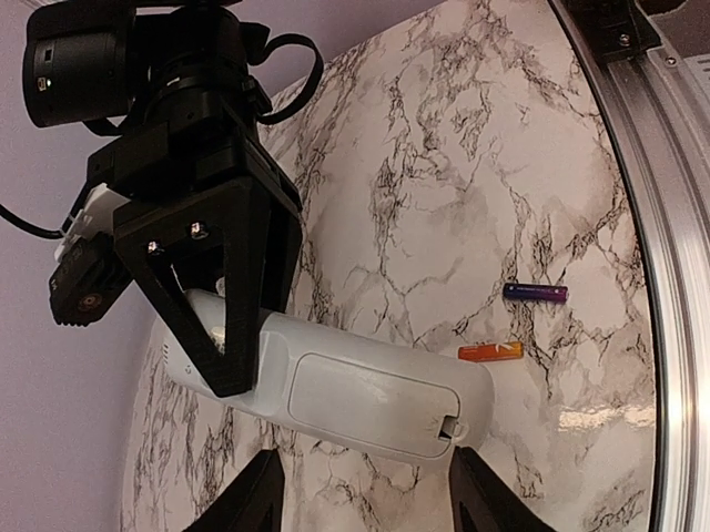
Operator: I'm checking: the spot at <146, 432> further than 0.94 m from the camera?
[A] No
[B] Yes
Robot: A
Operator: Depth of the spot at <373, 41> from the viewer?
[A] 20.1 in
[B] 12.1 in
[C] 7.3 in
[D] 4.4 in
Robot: A
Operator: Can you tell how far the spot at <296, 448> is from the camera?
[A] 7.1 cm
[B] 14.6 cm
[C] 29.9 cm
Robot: C
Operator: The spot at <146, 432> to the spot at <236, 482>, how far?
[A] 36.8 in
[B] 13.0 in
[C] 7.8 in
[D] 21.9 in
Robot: D
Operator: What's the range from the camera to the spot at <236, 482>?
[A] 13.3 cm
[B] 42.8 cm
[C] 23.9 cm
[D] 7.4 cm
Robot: D
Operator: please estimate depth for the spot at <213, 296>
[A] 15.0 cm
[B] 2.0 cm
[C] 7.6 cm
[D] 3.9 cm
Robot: A
